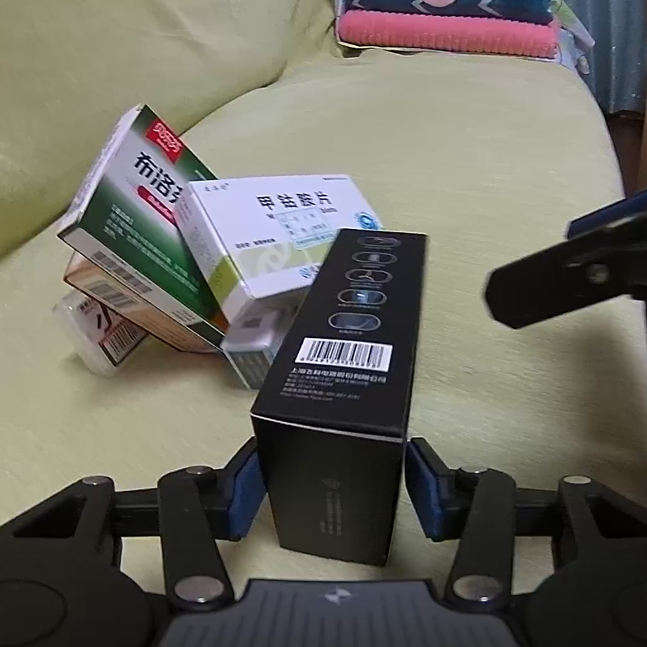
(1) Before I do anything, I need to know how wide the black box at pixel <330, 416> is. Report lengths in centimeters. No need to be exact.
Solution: Around 4 centimeters.
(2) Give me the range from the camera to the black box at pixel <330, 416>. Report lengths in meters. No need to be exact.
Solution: Around 0.12 meters.
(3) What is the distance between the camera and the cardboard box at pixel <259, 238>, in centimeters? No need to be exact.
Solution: Around 22 centimeters.
